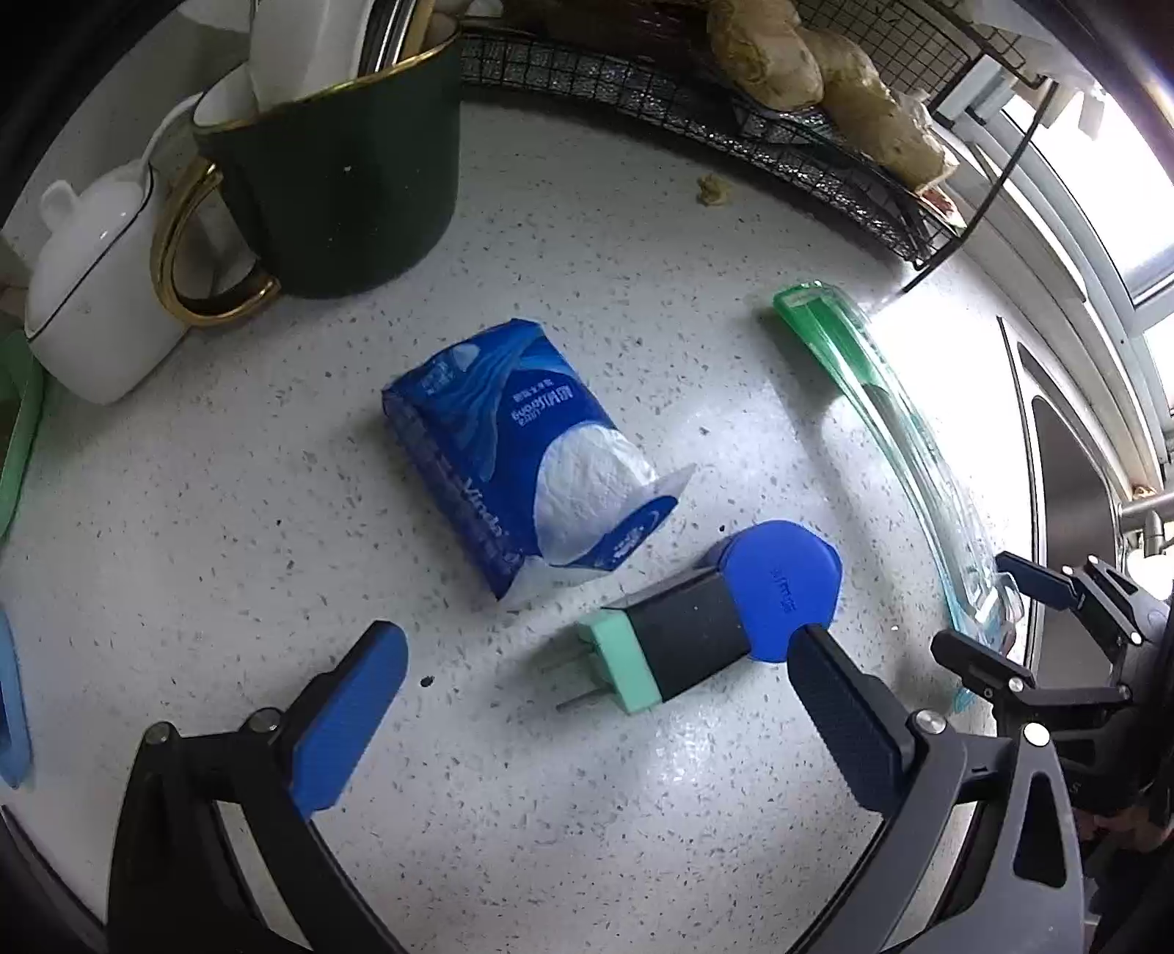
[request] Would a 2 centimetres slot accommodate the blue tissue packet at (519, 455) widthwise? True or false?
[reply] False
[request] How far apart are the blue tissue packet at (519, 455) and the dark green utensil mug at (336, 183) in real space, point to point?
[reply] It comes to 9.6 centimetres.
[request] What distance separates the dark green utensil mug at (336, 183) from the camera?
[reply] Roughly 8.8 centimetres.
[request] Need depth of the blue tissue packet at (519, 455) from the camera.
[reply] I'd estimate 11.1 centimetres.
